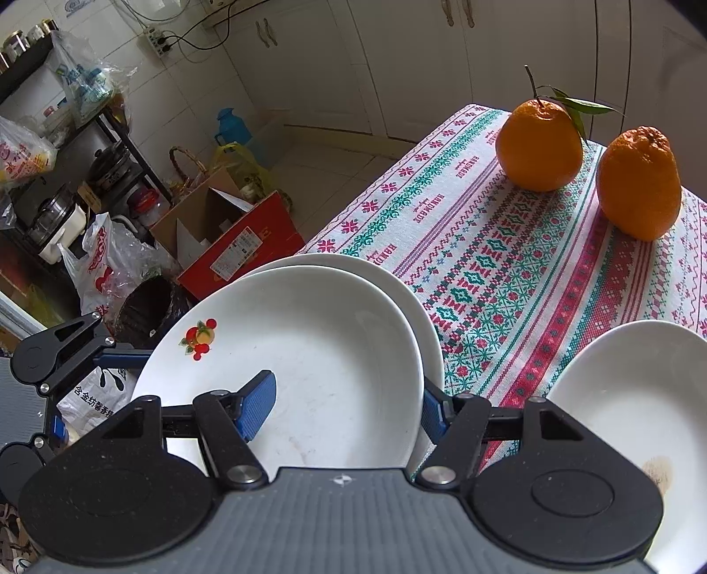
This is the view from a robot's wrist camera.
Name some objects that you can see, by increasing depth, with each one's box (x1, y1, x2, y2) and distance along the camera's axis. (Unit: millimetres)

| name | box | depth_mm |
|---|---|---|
| orange fruit | [496, 99, 583, 192] | 201 |
| white plastic bag | [57, 367, 137, 436] | 607 |
| red cardboard box | [150, 169, 304, 300] | 724 |
| white plastic bag | [58, 213, 179, 329] | 882 |
| metal cooking pot | [86, 141, 132, 196] | 997 |
| yellow plastic bag | [209, 143, 276, 200] | 1065 |
| wicker basket | [169, 146, 209, 203] | 1084 |
| blue plastic jug | [215, 108, 252, 145] | 1308 |

